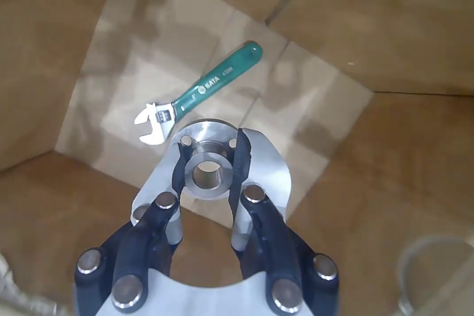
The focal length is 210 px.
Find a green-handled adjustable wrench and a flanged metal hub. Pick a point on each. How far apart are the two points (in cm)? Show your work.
Green-handled adjustable wrench: at (197, 93), depth ≈ 22.2 cm
Flanged metal hub: at (206, 177), depth ≈ 13.1 cm
Offset across the image ≈ 7.8 cm
Depth offset = 22.2 − 13.1 = 9.1 cm
Total distance = √(offset across the image² + depth offset²) = √(7.8² + 9.1²) = 12.0 cm
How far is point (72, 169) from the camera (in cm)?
22.4
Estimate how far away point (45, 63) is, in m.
0.174
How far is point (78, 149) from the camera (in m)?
0.241
